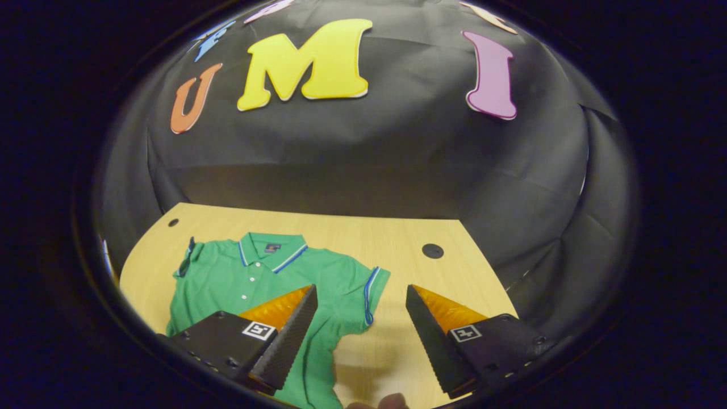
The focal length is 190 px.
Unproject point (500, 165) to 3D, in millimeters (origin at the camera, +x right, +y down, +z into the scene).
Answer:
(354, -128, 364)

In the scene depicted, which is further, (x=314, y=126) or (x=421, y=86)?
(x=314, y=126)

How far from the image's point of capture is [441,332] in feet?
0.224

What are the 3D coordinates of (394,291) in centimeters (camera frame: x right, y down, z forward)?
(5.5, 17.3, 30.4)

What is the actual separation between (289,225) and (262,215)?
0.382 ft

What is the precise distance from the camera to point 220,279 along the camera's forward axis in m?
0.255

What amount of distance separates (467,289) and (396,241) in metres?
0.216

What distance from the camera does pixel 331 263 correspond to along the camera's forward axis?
14.13 inches

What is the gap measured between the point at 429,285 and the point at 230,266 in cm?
42.1

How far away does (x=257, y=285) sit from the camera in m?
0.273

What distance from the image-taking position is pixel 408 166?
0.414 meters

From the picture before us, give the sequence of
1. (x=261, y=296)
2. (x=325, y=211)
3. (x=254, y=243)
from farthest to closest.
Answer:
1. (x=325, y=211)
2. (x=254, y=243)
3. (x=261, y=296)

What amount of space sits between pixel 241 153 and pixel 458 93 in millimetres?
555

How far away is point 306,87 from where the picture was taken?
0.987ft

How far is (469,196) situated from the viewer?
45.8cm

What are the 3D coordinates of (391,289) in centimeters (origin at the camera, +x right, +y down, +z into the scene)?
(4.9, 17.0, 30.7)

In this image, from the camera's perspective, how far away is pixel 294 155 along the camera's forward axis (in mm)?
395

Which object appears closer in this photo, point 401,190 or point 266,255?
point 266,255

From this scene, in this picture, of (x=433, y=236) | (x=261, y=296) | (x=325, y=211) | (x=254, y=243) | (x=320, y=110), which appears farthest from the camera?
(x=325, y=211)

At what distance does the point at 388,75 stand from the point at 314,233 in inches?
18.02

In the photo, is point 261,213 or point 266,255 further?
point 261,213

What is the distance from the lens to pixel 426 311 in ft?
0.314

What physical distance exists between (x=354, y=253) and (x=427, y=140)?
12.99 inches
